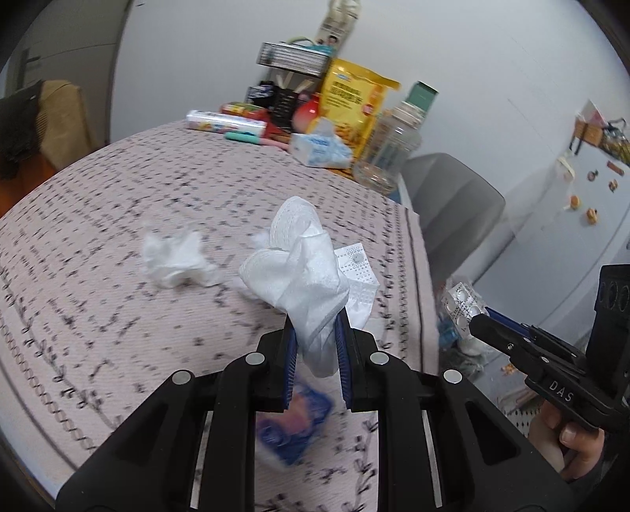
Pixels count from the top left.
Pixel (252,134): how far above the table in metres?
Its height is 0.019 meters.
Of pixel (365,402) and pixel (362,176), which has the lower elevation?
It's pixel (362,176).
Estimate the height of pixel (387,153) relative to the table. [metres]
Its height is 0.095 meters.
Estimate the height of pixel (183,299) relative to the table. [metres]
Its height is 0.000 meters.
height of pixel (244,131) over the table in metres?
Its height is 0.022 meters.
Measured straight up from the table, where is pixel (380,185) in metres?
It's 0.018 meters up.
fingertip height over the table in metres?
The tips are 0.092 meters up.
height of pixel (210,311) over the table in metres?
Its height is 0.000 meters.
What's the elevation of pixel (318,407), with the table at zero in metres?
Its height is 0.015 meters.
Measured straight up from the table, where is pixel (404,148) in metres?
Its height is 0.125 meters.
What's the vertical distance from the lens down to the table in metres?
It's 0.198 meters up.
